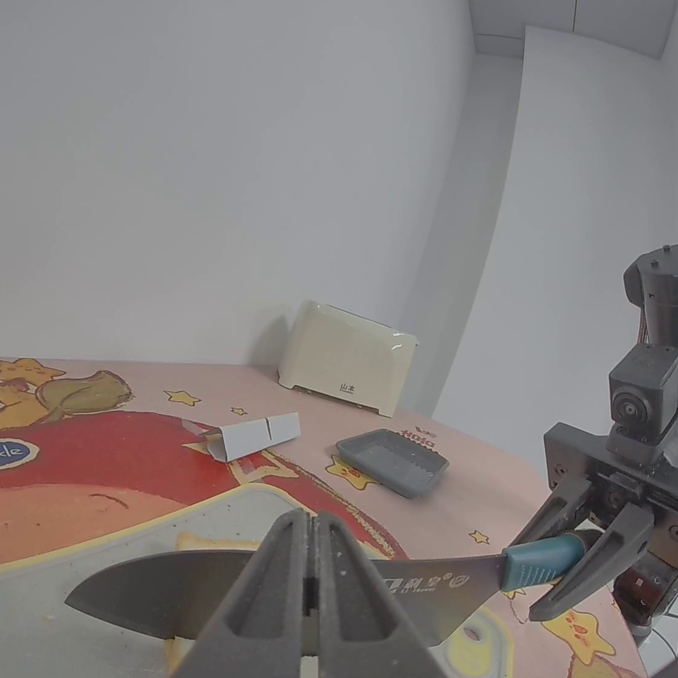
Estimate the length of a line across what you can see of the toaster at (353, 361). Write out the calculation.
True span: about 23.1 cm
Opposite edges: (289, 340), (404, 378)
Span in the image = sqrt((404 - 289)^2 + (378 - 340)^2) = 121 px
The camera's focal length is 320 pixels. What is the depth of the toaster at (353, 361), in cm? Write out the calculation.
Depth = focal length * true span / span in the image = 320 * 23.1 / 121 = 61.1 cm
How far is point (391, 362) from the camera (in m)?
0.589
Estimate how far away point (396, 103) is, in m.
0.768
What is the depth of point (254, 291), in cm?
58.2
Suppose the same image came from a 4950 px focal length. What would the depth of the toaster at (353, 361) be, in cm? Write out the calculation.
Depth = focal length * true span / span in the image = 4950 * 23.1 / 121 = 945.0 cm
